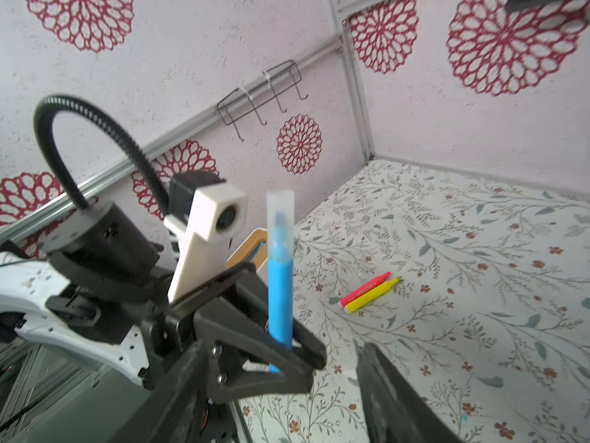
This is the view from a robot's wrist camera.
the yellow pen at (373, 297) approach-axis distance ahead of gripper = 30 cm.
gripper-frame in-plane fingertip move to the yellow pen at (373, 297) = Right 18 cm, down 26 cm.
